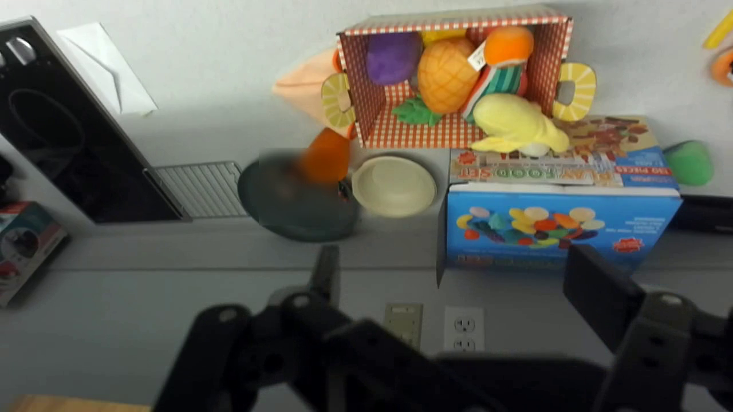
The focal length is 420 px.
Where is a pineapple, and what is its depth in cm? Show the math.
Location: (446, 75)
Edges: (441, 39), (454, 113)
Span in the image = √((454 − 441)² + (113 − 39)²) = 75 px
Physical span ≈ 9.8 cm
Depth = focal length × physical span ÷ span in the image = 420 × 9.8 ÷ 75 = 54.9 cm
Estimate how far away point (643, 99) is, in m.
0.62
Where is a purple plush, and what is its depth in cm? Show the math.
Location: (393, 58)
Edges: (366, 60), (420, 57)
Span in the image = √((420 − 366)² + (60 − 57)²) = 54 px
Physical span ≈ 7.3 cm
Depth = focal length × physical span ÷ span in the image = 420 × 7.3 ÷ 54 = 56.8 cm
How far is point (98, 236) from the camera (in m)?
1.18
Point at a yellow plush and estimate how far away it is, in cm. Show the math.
Location: (519, 123)
Edges: (475, 120), (560, 129)
Span in the image = √((560 − 475)² + (129 − 120)²) = 85 px
Physical span ≈ 10.4 cm
Depth = focal length × physical span ÷ span in the image = 420 × 10.4 ÷ 85 = 51.4 cm
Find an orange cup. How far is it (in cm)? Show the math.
Location: (327, 157)
Edges: (315, 182), (339, 134)
Span in the image = √((339 − 315)² + (182 − 134)²) = 54 px
Physical span ≈ 9.7 cm
Depth = focal length × physical span ÷ span in the image = 420 × 9.7 ÷ 54 = 75.4 cm
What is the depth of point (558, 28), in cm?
48.5
